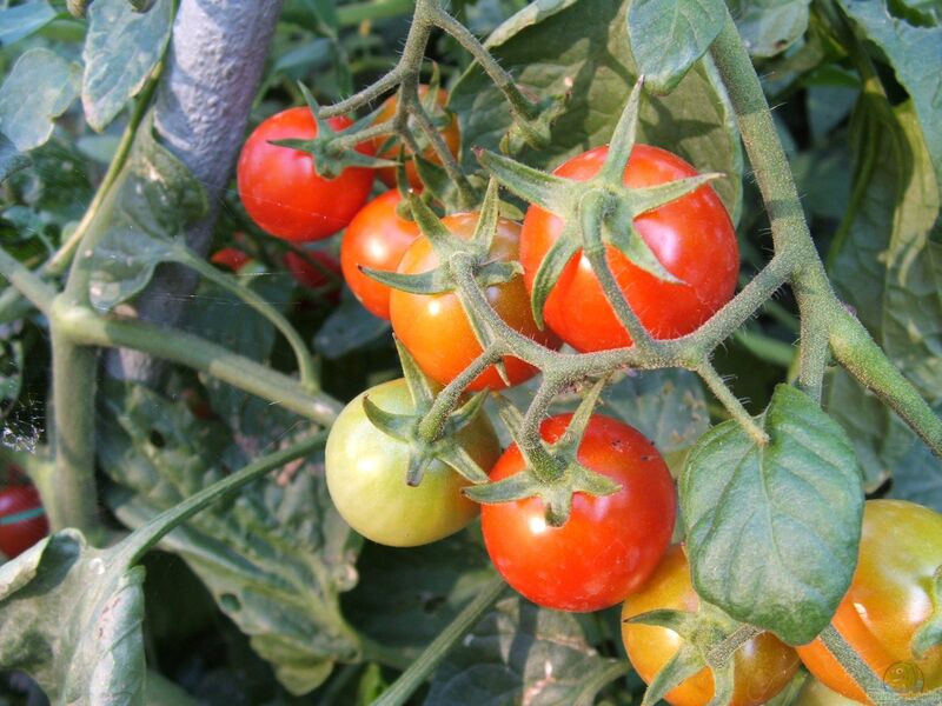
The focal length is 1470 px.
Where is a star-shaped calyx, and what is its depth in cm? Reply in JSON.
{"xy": [594, 211], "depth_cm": 18.9}
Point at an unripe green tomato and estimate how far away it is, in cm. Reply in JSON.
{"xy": [386, 474], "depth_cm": 21.9}
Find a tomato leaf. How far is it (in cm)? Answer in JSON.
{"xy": [245, 532], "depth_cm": 29.1}
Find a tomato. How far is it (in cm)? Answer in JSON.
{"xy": [667, 237], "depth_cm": 19.6}
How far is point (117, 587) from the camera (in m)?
0.239
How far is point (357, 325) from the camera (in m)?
0.316
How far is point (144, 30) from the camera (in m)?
0.262
